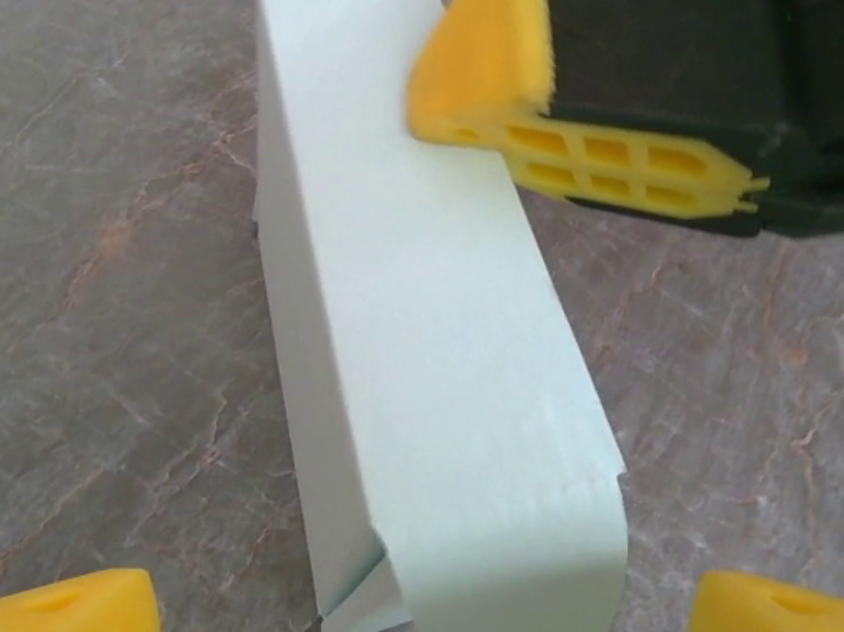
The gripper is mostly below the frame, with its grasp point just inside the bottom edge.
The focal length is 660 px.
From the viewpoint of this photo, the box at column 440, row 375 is 4 inches away.
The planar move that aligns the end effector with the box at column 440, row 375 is 0 inches right and 1 inch up.
